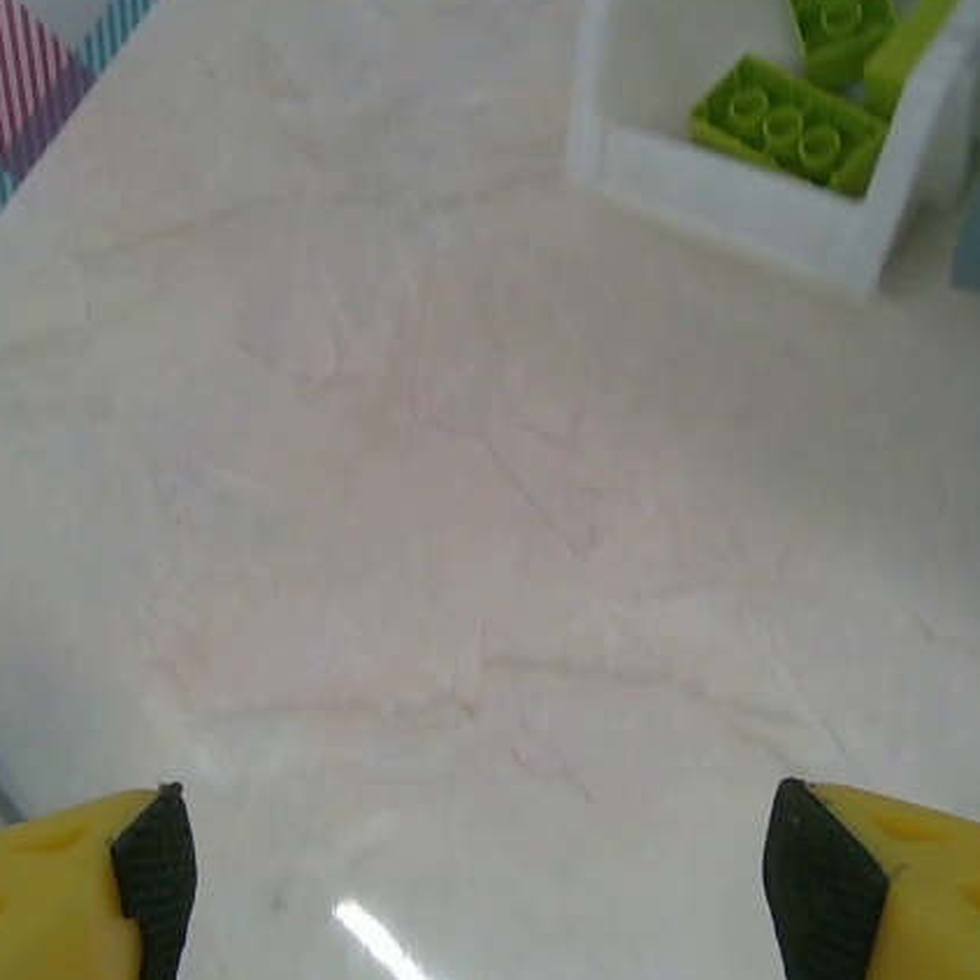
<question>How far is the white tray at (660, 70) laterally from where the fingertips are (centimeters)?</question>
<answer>right by 6.9 cm</answer>
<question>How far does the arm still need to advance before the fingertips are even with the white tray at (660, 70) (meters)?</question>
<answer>roughly 0.296 m</answer>
